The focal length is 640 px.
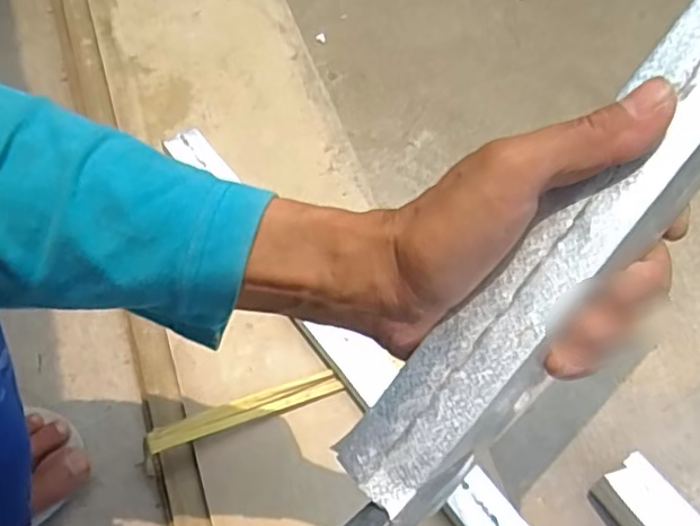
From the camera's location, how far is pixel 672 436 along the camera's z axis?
0.490 m

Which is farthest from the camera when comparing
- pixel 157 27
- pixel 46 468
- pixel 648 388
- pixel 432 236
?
pixel 157 27

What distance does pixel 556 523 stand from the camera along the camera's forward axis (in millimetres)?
462

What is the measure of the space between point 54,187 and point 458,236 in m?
0.152

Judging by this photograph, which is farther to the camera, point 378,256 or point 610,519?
point 610,519

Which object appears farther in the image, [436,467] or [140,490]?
[140,490]

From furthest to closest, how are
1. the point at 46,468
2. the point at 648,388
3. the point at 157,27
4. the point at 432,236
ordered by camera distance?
the point at 157,27 > the point at 648,388 > the point at 46,468 > the point at 432,236

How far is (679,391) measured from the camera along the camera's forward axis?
507 millimetres

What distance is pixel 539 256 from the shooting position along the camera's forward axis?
22.4 cm

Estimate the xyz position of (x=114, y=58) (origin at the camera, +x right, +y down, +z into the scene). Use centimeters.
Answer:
(-24.3, -21.1, 65.7)

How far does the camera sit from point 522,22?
0.723m

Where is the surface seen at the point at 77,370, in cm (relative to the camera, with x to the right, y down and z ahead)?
(-22.3, 8.8, 52.2)

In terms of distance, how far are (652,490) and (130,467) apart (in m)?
0.375

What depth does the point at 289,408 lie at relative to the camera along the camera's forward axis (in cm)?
46.9

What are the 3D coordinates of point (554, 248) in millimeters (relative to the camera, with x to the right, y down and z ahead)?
(71, -5, 223)

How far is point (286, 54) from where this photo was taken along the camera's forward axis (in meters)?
0.642

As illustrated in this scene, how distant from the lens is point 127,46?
2.169 ft

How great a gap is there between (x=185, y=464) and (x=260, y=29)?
43.3 cm

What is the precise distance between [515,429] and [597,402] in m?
0.069

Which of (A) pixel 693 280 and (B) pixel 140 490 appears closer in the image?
(B) pixel 140 490

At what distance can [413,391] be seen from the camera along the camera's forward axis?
0.230 metres

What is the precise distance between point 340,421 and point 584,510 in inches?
7.43

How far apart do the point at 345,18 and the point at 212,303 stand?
54.7 cm
